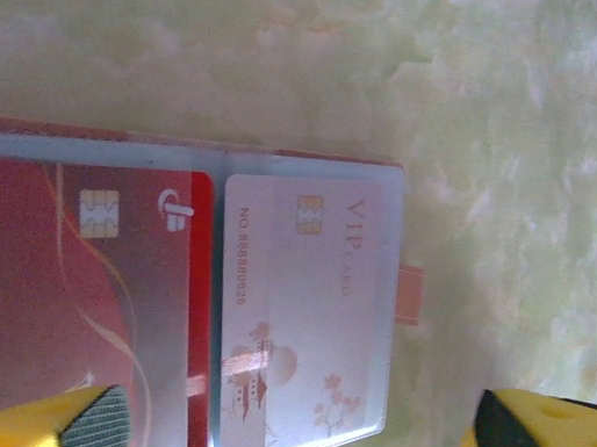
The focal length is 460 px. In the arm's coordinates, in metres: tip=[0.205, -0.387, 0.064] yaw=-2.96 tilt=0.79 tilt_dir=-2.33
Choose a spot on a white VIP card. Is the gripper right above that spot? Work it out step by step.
White VIP card: pixel (297, 323)
Where the gripper would land: (216, 339)
Gap right in the picture ≈ 0.026 m
Gap up in the picture ≈ 0.001 m
Picture right, in the arm's axes = (cos(yaw), sin(yaw)) = (cos(-2.96), sin(-2.96)) = (-0.984, -0.181)
Picture up, in the arm's axes = (-sin(yaw), cos(yaw)) = (0.181, -0.984)
Move = gap right × picture right + gap up × picture up = 0.026 × (-0.984, -0.181) + 0.001 × (0.181, -0.984) = (-0.025, -0.006) m
Goal = tip + move = (0.205, -0.387) + (-0.025, -0.006) = (0.180, -0.393) m
Distance to move = √((-0.025)² + (-0.006)²) = 0.026 m
Lined up (within 0.02 m)? 0.026 ≥ 0.02, so no
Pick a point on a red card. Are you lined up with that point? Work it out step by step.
Red card: pixel (66, 298)
Where the gripper would land: (216, 339)
Gap right in the picture ≈ -0.037 m
Gap up in the picture ≈ 0.016 m
Picture right, in the arm's axes = (cos(yaw), sin(yaw)) = (cos(-2.96), sin(-2.96)) = (-0.984, -0.181)
Picture up, in the arm's axes = (-sin(yaw), cos(yaw)) = (0.181, -0.984)
Move = gap right × picture right + gap up × picture up = -0.037 × (-0.984, -0.181) + 0.016 × (0.181, -0.984) = (0.039, -0.009) m
Goal = tip + move = (0.205, -0.387) + (0.039, -0.009) = (0.244, -0.396) m
Distance to move = √(0.039² + (-0.009)²) = 0.040 m
Lined up (within 0.02 m)? 0.040 ≥ 0.02, so no
